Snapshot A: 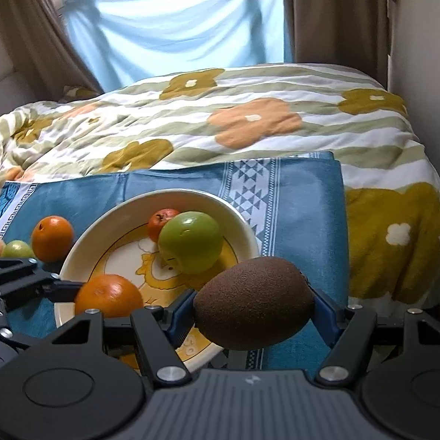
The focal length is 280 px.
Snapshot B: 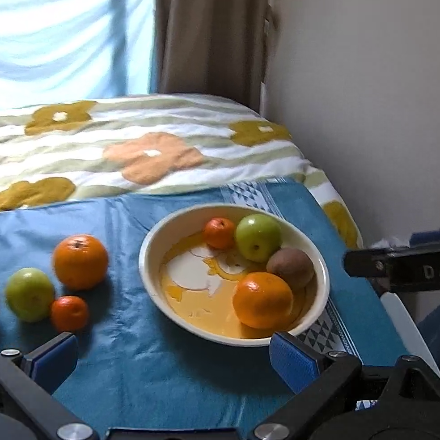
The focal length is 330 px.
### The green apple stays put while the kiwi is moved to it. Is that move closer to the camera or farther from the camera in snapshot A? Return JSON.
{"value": "farther"}

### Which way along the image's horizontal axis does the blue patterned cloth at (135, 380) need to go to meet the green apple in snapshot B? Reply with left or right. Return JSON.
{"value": "right"}

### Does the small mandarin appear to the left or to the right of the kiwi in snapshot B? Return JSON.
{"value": "left"}

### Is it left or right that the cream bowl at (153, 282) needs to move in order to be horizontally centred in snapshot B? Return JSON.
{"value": "right"}

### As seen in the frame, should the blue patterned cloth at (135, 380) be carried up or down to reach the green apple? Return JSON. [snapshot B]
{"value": "up"}

